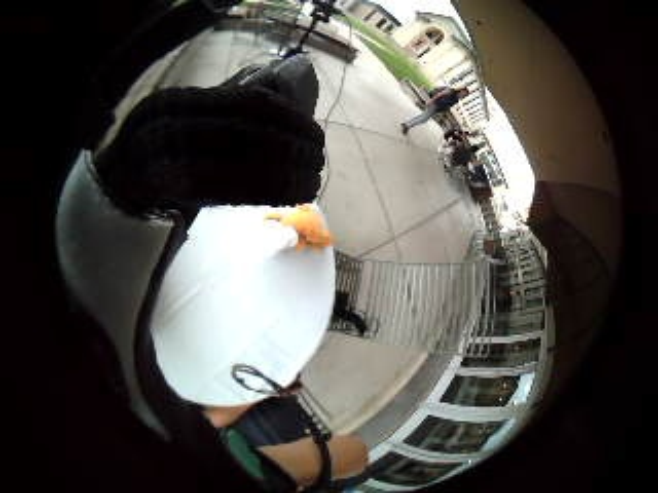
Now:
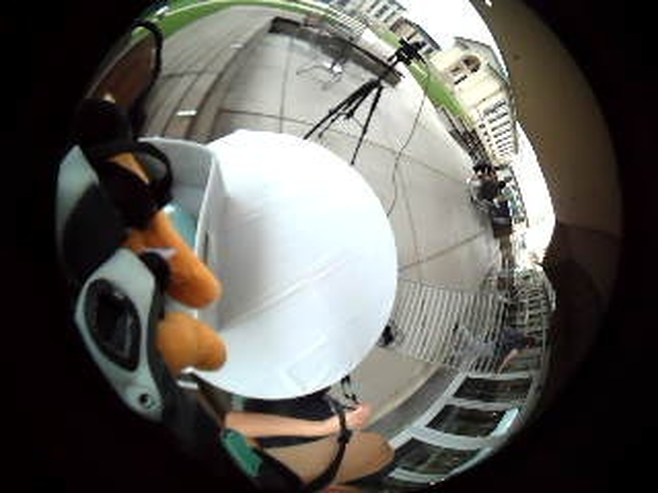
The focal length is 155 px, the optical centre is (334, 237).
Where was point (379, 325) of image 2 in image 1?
[318, 328]
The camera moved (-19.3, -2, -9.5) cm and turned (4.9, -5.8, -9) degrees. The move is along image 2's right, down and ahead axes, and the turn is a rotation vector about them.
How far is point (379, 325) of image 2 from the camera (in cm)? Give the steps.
Match in image 1: (318, 328)
Lens distortion: too large to triangulate
Depth ≈ 45.6 cm
